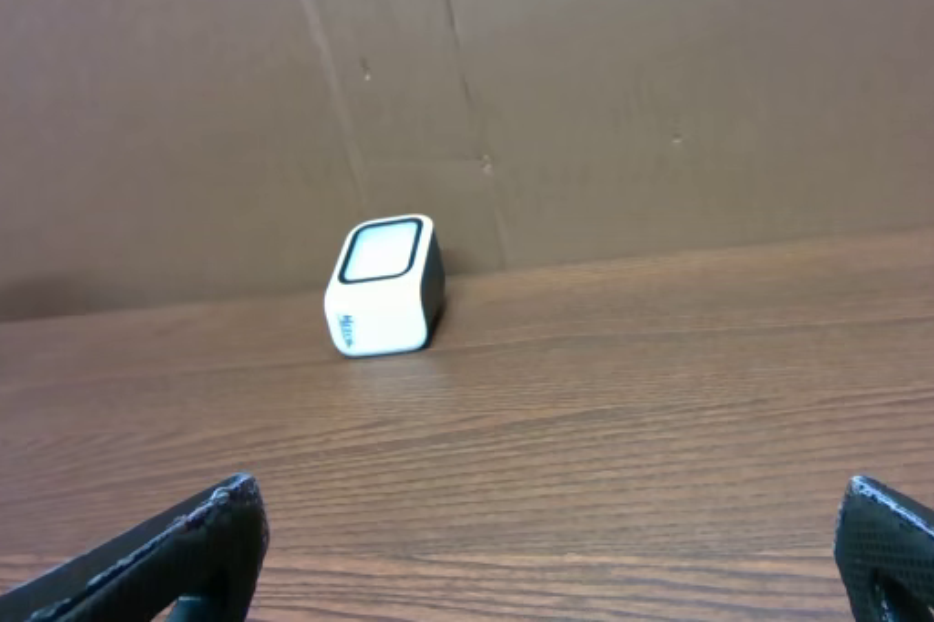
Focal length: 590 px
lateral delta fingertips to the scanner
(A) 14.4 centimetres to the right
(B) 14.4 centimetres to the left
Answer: (B)
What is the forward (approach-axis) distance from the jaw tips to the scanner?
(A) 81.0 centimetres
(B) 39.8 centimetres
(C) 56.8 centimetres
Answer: (B)
